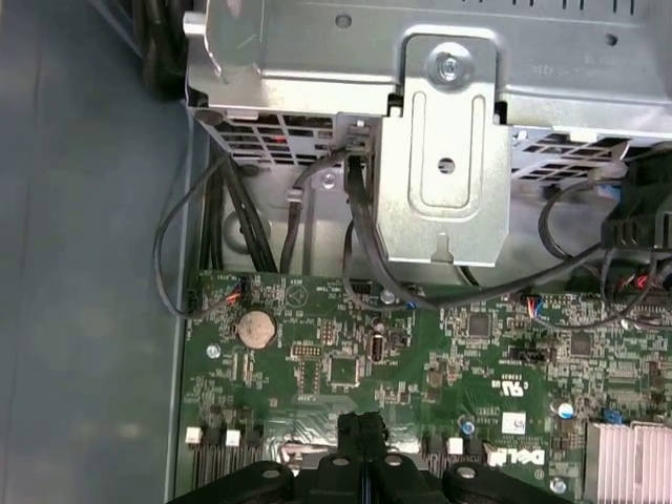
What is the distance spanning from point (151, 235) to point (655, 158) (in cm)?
21.8

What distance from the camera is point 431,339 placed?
0.758 ft

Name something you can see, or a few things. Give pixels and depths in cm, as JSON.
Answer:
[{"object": "motherboard", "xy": [494, 358], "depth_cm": 23.1}]

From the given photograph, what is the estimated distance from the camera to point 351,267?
0.795 ft

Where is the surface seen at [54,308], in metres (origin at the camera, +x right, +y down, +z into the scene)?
(-0.079, 0.015, 0.117)

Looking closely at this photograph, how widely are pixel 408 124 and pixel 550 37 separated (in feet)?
0.205

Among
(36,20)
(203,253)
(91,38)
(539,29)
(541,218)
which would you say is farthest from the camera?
(203,253)

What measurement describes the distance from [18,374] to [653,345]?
0.290 meters

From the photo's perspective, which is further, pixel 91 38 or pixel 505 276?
pixel 505 276

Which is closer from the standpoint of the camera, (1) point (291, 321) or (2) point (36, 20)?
(2) point (36, 20)

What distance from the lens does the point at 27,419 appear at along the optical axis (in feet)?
0.358

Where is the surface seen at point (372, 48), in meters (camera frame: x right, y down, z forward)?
(0.014, -0.076, 0.153)

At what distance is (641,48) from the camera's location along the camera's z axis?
5.99 inches

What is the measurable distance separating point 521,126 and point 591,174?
8.6 cm

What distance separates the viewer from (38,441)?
114 millimetres

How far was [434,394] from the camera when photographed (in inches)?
9.05

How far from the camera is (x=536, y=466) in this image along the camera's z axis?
0.229 meters

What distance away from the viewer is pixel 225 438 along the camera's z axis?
215mm
